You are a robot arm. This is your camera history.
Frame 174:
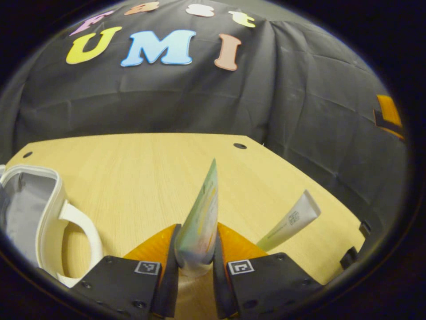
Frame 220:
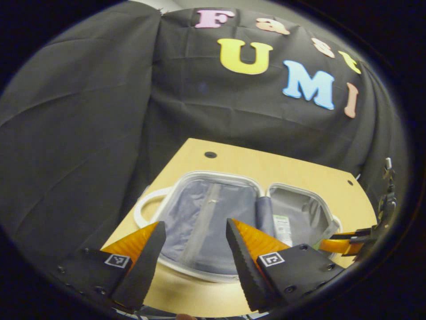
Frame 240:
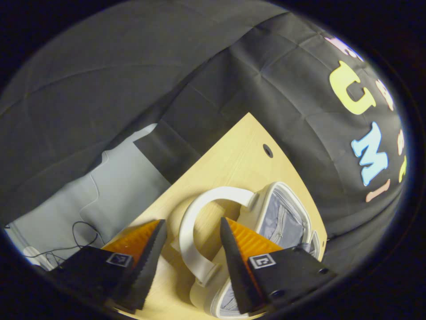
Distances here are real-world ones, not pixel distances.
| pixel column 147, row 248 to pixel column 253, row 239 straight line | 8.4 centimeters. |
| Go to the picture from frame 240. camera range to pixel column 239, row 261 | 6.9 centimeters. |
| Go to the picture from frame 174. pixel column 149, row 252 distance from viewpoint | 7.1 centimeters. |
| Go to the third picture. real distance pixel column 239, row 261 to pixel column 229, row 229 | 4.5 centimeters. |
